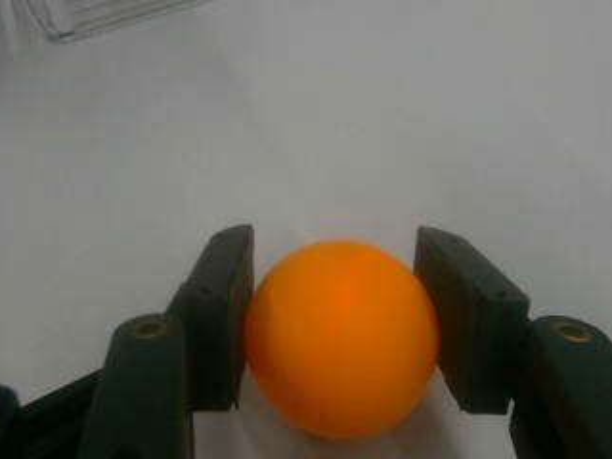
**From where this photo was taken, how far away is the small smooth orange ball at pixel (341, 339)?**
62 mm.

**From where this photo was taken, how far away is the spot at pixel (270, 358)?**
69 mm.

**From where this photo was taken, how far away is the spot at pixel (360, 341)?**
62 mm.

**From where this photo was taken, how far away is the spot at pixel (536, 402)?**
64 mm.

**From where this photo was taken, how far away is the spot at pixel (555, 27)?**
179 mm.

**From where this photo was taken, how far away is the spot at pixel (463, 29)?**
179 mm.

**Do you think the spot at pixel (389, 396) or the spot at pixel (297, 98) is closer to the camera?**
The spot at pixel (389, 396).

